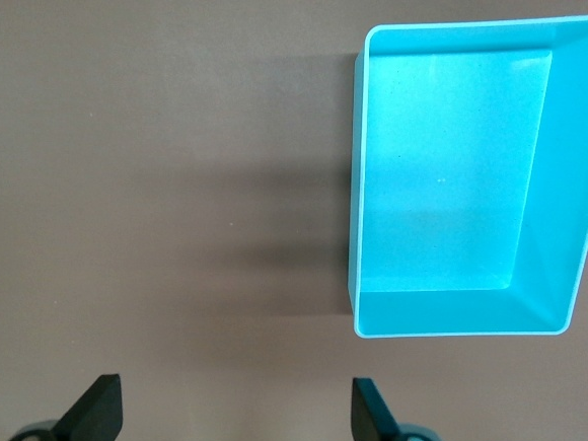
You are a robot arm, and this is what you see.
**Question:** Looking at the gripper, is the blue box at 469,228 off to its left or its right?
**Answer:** right

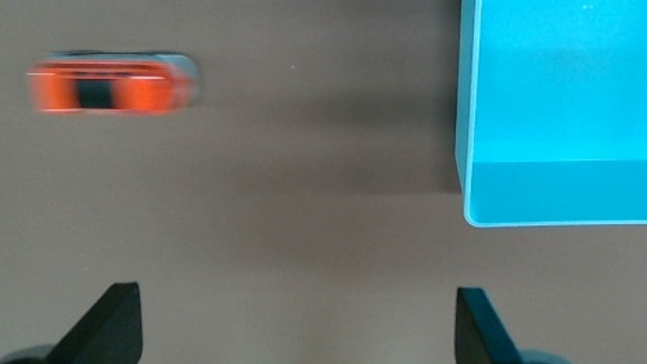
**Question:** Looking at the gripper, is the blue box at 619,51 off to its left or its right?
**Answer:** right

